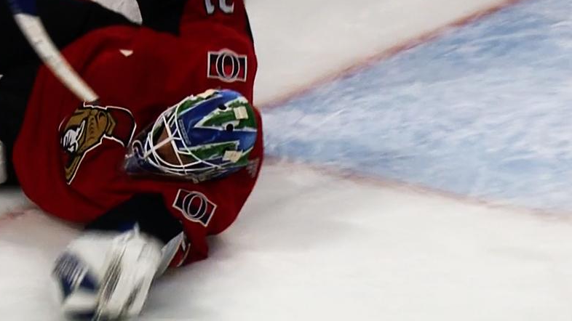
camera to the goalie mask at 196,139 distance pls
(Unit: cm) 447.1 cm.
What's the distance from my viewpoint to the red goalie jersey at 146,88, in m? 4.872 m.
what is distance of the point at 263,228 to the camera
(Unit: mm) 4834 mm.
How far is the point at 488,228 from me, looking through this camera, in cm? 475.5 cm.
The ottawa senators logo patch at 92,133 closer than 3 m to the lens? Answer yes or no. No.
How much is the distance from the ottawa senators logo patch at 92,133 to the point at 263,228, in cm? 47.8 cm.
